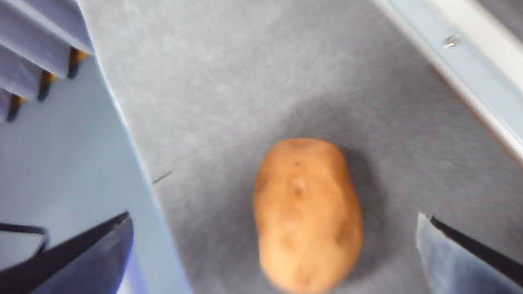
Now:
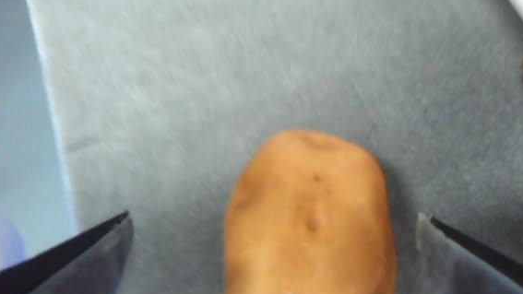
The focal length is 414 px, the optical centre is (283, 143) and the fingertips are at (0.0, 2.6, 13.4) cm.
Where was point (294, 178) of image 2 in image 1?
[284, 166]
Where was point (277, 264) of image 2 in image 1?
[281, 216]
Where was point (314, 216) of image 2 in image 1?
[298, 185]
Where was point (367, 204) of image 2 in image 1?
[329, 173]
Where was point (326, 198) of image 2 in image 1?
[303, 174]
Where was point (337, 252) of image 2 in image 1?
[314, 203]
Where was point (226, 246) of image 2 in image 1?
[255, 216]
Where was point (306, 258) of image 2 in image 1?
[297, 210]
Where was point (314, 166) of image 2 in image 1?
[295, 157]
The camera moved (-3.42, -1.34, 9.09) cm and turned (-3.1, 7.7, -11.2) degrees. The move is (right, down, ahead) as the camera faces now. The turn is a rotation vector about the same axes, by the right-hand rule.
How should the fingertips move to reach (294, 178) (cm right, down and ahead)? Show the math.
Same point in image 1: (284, 166)
Lens distortion: small
Without the rotation = (284, 166) rotated by (3.1, -7.7, 11.2) degrees = (226, 138)
Disparity in x = 226 - 294 = -68 px
Pixels from centre = 226 - 283 = -57 px
Depth = (focal length · move right - pixels from centre · move ahead) / disparity = (414 · (-3.42) - (-57) · 9.09) / (-68) = (-1415.88 - (-518.13)) / (-68) = -897.75 / (-68) = 13.2 cm
Right of the camera = (x - centre x) · depth / focal length = (294 - 283) · 13.2 / 414 = 0.4 cm
Down from the camera = (y - centre y) · depth / focal length = (178 - 143) · 13.2 / 414 = 1.1 cm
Offset = (right, down, depth) - fingertips = (0.4, 1.1, 13.2) - (0.0, 2.6, 13.4) = (0.4, -1.5, -0.2) cm
Between the fingers? maybe
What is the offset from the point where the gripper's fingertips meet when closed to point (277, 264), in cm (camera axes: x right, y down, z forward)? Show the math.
Same point in image 1: (281, 216)
Lens distortion: small
Without the rotation = (281, 216) rotated by (3.1, -7.7, 11.2) degrees = (213, 187)
Disparity in y = 187 - 264 = -77 px
Pixels from centre = 187 - 143 = 44 px
Depth = (focal length · move down - pixels from centre · move ahead) / disparity = (414 · (-1.34) - 44 · 9.09) / (-77) = (-554.76 - 399.96) / (-77) = -954.72 / (-77) = 12.4 cm
Right of the camera = (x - centre x) · depth / focal length = (277 - 283) · 12.4 / 414 = -0.2 cm
Down from the camera = (y - centre y) · depth / focal length = (264 - 143) · 12.4 / 414 = 3.6 cm
Offset = (right, down, depth) - fingertips = (-0.2, 3.6, 12.4) - (0.0, 2.6, 13.4) = (-0.2, 1.0, -1.0) cm
Between the fingers? yes
